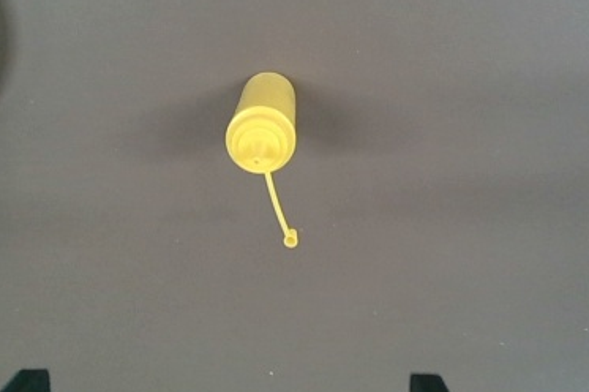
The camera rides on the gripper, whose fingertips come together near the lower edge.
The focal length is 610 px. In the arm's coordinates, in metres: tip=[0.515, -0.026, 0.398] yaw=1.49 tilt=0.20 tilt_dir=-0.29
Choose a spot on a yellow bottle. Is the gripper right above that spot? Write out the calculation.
Yellow bottle: at (262, 125)
Going straight down, the gripper lands at: (270, 135)
Offset right in the picture ≈ -0.006 m
Offset up in the picture ≈ 0.007 m
Picture right, in the arm's axes = (cos(yaw), sin(yaw)) = (cos(1.49), sin(1.49)) = (0.081, 0.997)
Picture up, in the arm's axes = (-sin(yaw), cos(yaw)) = (-0.997, 0.081)
Move = offset right × picture right + offset up × picture up = -0.006 × (0.081, 0.997) + 0.007 × (-0.997, 0.081) = (-0.007, -0.005) m
New position = tip + move = (0.515, -0.026) + (-0.007, -0.005) = (0.508, -0.031) m
Length of the move = √((-0.007)² + (-0.005)²) = 0.009 m
Lined up (within 0.02 m)? 0.009 < 0.02, so yes
